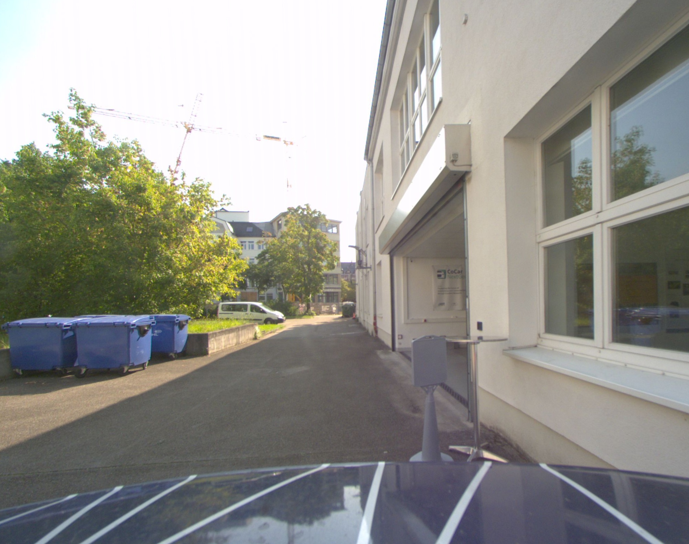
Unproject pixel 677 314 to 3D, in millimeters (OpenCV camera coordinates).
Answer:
(4466, 549, 3647)

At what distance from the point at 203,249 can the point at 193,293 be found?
126 inches

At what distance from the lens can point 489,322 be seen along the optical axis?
3.27 metres

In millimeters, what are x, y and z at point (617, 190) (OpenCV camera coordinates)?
(1917, -572, 2044)

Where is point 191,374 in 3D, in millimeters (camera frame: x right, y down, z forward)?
(-3826, 2641, 8320)

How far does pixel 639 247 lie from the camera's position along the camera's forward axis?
190 centimetres

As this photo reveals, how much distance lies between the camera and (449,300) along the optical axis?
10006mm

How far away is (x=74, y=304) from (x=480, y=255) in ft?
42.9

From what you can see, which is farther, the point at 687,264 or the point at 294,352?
the point at 294,352

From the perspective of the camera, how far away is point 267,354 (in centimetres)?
1113

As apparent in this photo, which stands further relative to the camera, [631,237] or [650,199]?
[650,199]

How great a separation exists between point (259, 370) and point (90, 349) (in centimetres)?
359

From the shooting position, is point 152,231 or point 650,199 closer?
point 650,199

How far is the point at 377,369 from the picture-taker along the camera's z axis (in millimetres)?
8012

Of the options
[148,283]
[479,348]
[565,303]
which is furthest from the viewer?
[148,283]

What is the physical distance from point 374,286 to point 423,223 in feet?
29.6

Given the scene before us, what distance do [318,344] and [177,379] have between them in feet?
20.9

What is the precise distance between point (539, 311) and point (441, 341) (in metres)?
7.19

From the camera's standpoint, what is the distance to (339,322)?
2752 centimetres

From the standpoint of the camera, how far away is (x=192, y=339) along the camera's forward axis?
10276 millimetres

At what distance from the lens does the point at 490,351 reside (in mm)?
3206

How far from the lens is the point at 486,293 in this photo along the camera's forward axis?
11.0ft

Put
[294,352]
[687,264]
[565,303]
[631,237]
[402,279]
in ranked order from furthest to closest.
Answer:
[294,352] > [402,279] > [687,264] > [565,303] > [631,237]
